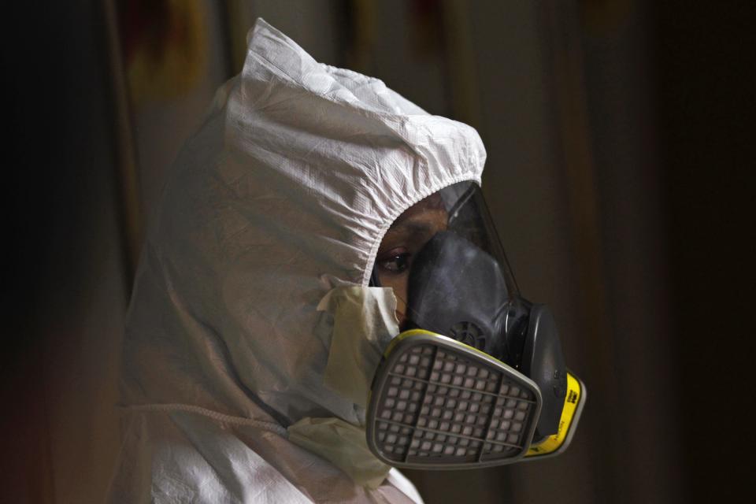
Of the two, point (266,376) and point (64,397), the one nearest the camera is point (266,376).
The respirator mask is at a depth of 92.8 cm.
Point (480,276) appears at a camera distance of 101.0 cm.
